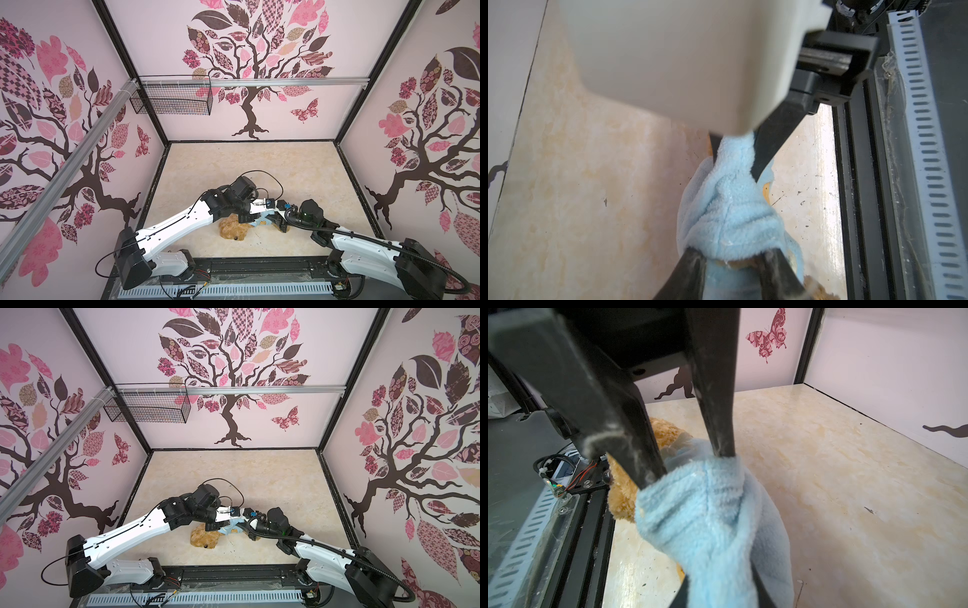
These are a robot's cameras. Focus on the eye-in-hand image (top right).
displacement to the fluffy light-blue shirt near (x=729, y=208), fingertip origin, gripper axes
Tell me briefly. Roughly 0.0 cm right, 2.2 cm up and 0.0 cm forward.
